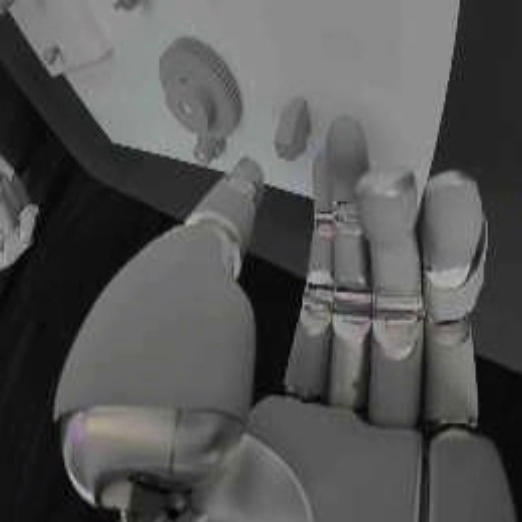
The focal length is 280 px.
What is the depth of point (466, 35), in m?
0.082
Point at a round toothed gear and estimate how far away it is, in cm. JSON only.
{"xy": [200, 85], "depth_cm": 14.6}
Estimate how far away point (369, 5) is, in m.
0.086
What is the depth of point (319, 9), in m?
0.096
